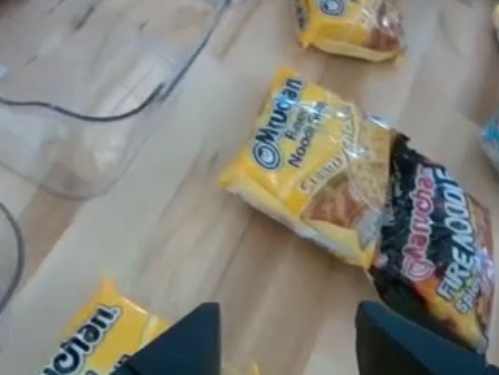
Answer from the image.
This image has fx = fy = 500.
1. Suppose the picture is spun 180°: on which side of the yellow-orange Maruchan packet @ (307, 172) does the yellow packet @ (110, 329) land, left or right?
Right.
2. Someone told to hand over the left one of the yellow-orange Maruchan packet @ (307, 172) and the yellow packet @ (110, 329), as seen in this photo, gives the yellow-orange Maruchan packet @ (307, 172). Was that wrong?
Yes.
